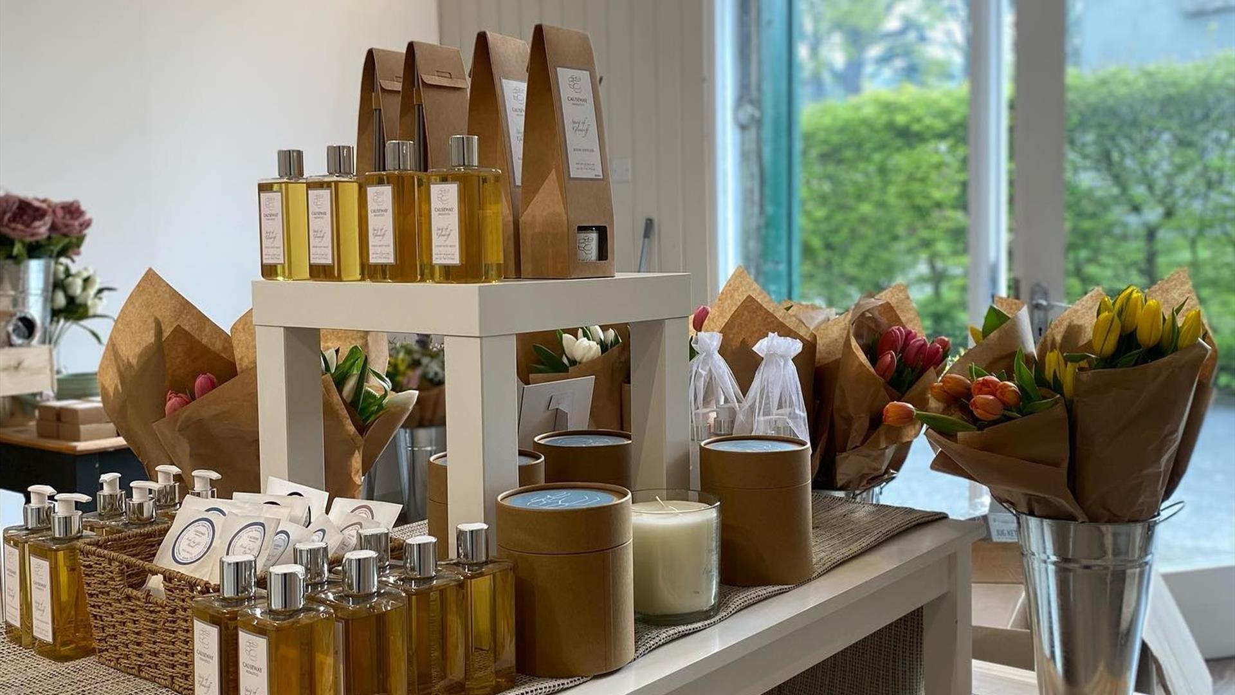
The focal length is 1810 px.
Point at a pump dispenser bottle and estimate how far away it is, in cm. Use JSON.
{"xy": [61, 585], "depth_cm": 169.4}
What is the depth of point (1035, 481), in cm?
185.6
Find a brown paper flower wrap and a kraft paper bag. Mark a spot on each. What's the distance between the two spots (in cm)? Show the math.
Brown paper flower wrap: pixel (225, 410), depth: about 192.6 cm
Kraft paper bag: pixel (566, 163), depth: about 171.4 cm
Offset in the image plane: about 44.1 cm
Depth offset = 192.6 - 171.4 = 21.2 cm
Distance = sqrt(offset in the image plane^2 + depth offset^2) = sqrt(44.1^2 + 21.2^2) = 48.9 cm
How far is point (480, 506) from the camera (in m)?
1.62
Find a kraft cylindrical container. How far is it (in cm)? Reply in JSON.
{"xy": [571, 576], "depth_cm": 154.1}
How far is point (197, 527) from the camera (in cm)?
164.1
